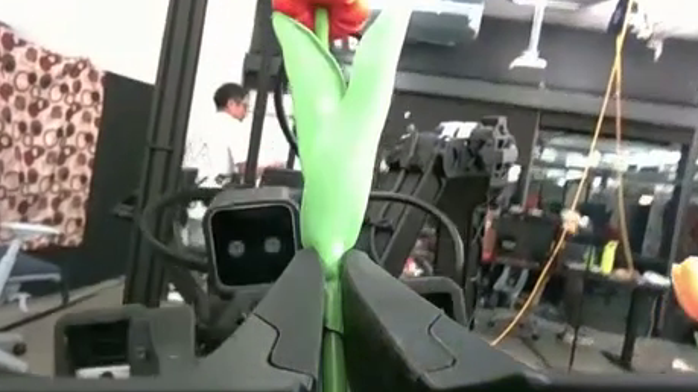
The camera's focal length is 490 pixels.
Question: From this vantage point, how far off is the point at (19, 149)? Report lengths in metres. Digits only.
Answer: 2.82

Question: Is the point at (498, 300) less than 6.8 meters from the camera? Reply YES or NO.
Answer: YES

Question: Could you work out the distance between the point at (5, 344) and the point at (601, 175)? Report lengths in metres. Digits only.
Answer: 4.81

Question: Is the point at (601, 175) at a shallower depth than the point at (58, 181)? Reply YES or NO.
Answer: NO

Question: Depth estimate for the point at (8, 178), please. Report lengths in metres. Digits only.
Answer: 2.74

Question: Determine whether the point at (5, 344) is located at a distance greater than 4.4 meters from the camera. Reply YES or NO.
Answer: NO

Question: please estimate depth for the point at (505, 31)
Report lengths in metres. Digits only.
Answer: 4.68

